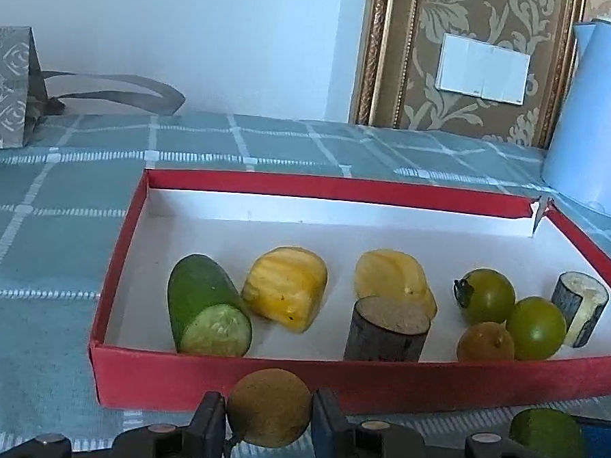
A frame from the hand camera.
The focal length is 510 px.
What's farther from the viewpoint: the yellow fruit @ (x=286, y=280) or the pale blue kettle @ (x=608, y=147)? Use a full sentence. Of the yellow fruit @ (x=286, y=280) and the pale blue kettle @ (x=608, y=147), the one sitting further away is the pale blue kettle.
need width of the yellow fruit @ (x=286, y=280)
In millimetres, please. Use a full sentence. Measured across, the yellow fruit @ (x=286, y=280) comes to 40 millimetres.
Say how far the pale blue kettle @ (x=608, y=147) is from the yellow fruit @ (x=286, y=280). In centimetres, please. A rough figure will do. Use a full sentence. The estimated distance from the yellow fruit @ (x=286, y=280) to the pale blue kettle @ (x=608, y=147) is 48 centimetres.
